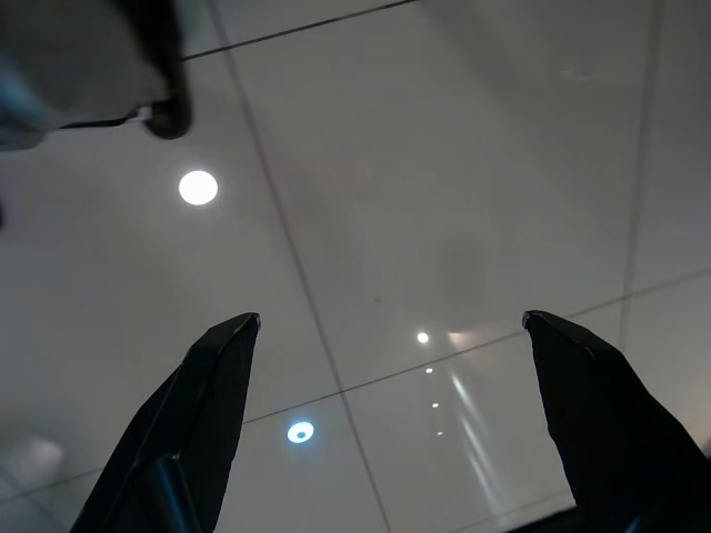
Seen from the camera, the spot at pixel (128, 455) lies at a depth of 6.6 cm.
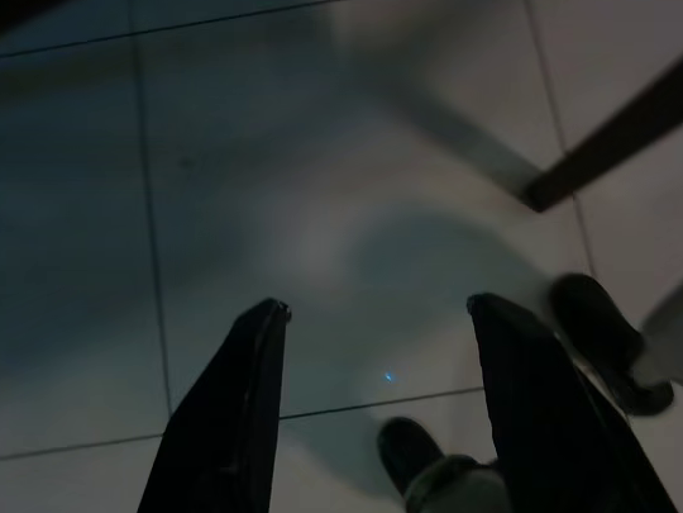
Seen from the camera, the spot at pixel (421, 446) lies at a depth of 55.6 cm.
